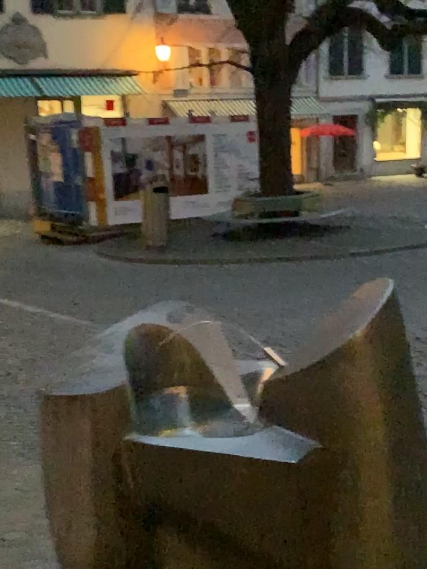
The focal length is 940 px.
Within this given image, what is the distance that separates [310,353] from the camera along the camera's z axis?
8.77ft

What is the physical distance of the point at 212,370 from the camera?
3.12 m

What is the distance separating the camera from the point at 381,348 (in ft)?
8.45

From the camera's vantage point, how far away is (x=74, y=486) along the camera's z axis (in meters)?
2.70

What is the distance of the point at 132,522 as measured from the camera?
2748 millimetres

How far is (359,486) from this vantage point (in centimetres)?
248

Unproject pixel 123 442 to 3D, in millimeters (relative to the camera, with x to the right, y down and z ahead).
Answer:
(-259, 456, 2696)

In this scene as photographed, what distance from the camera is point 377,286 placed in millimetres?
2574

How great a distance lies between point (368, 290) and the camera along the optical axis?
257 centimetres

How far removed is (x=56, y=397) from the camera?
2717mm
